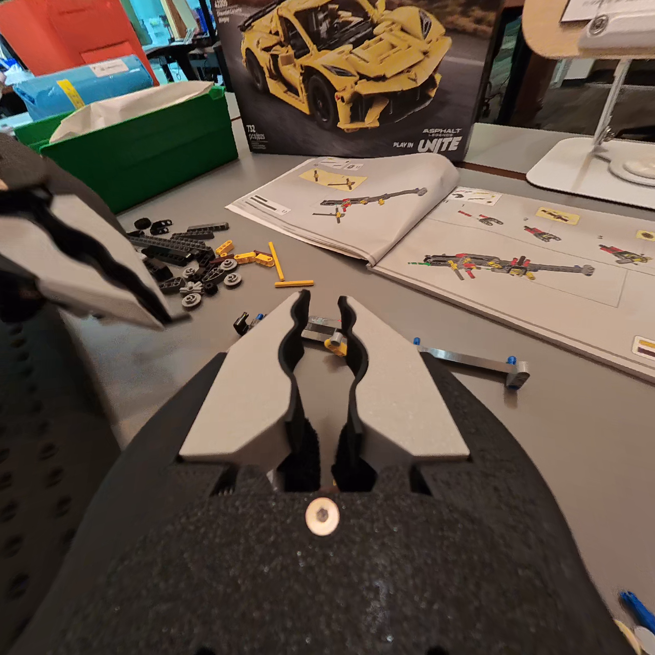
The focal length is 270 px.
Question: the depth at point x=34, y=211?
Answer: 176 mm.

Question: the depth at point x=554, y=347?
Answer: 199 mm.

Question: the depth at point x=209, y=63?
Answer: 2635 mm.

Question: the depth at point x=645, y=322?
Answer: 198 mm.

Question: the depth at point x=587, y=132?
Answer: 1871 mm.

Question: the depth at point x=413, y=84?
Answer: 358 mm.

